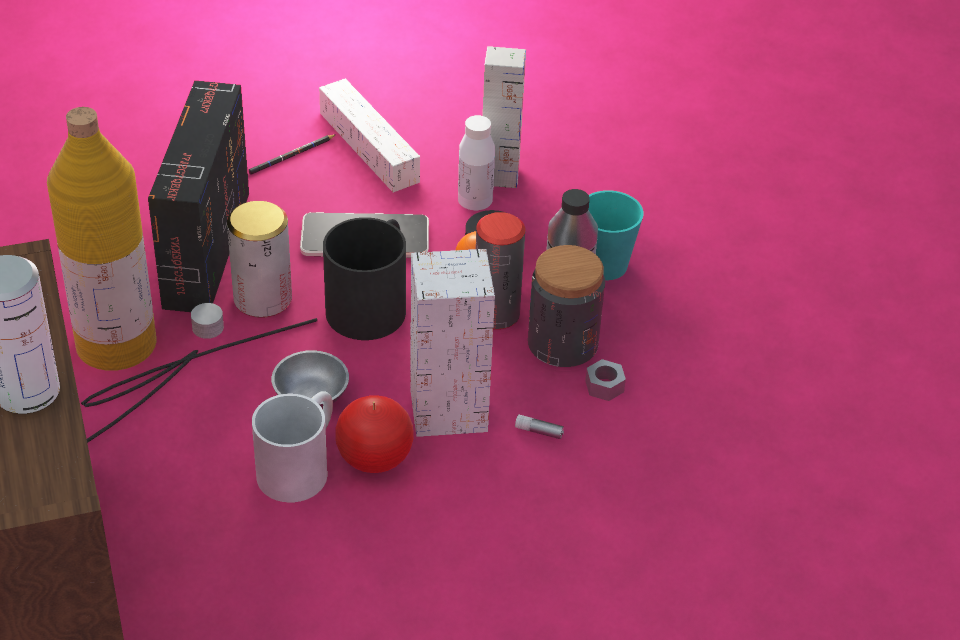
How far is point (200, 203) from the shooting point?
1888 mm

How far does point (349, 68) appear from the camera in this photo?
2339 millimetres

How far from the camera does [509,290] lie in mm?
1945

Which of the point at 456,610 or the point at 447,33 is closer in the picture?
the point at 456,610

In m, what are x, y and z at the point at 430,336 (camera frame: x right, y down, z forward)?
(-0.049, 0.016, 1.765)

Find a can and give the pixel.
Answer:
[504,263]

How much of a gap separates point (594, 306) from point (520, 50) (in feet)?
1.171

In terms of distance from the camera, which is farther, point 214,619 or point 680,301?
point 680,301

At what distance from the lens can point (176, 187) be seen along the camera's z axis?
1894mm

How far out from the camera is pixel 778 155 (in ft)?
7.327

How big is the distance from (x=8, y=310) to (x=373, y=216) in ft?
2.591

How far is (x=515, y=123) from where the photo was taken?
2101 mm

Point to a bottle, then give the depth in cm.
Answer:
(101,247), 180.1 cm

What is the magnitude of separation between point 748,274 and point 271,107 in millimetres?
654

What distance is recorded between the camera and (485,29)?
7.921 feet

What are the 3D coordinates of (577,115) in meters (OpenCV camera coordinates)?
(0.126, -0.263, 2.280)

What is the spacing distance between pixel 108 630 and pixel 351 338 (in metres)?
0.570

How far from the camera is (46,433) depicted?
1435 millimetres

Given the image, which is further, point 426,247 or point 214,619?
point 426,247
